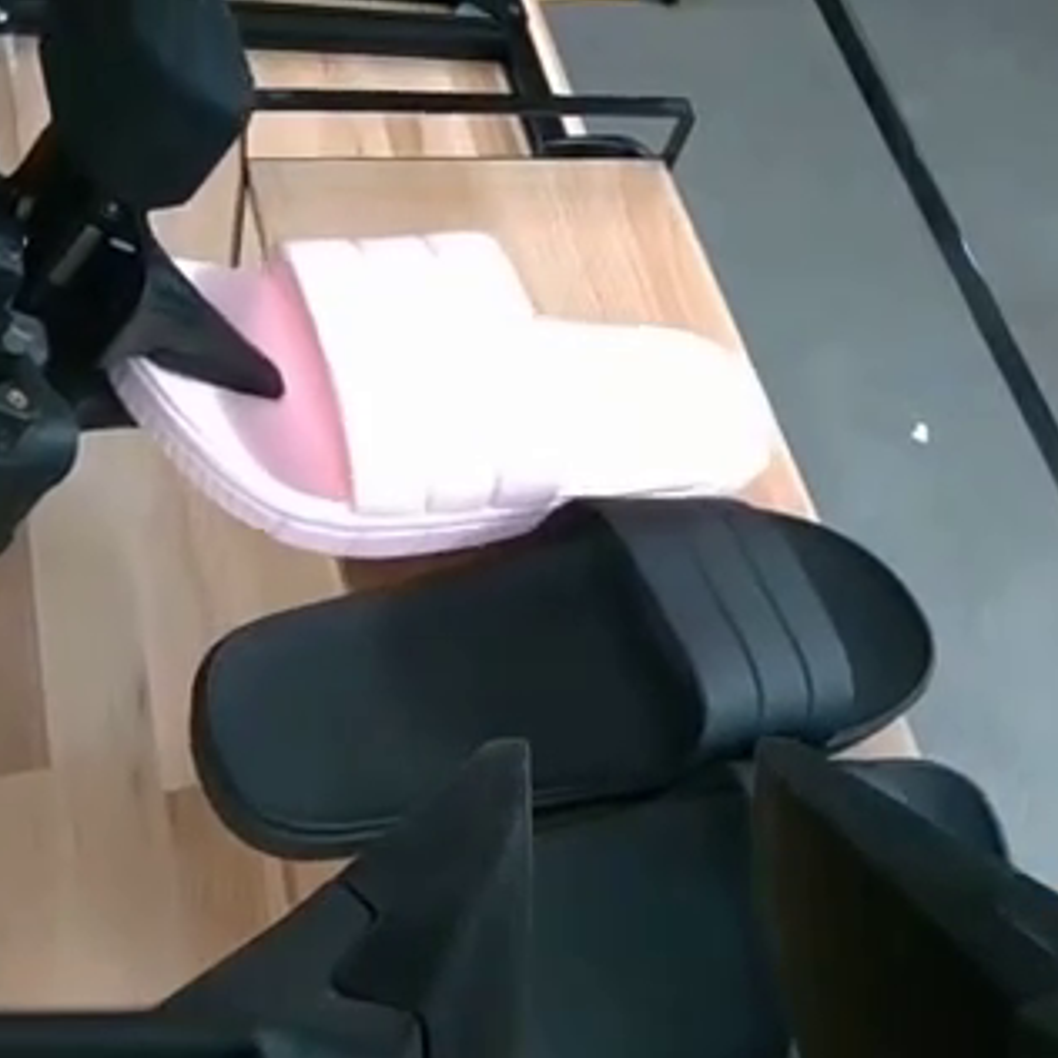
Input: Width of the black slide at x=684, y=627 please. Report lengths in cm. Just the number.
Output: 9.0
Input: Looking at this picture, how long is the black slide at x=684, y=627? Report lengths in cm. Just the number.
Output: 24.9
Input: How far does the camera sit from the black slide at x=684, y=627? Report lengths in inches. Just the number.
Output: 14.1
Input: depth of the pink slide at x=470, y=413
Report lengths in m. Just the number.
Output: 0.345
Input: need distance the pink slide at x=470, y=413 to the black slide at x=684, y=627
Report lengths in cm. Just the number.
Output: 9.8
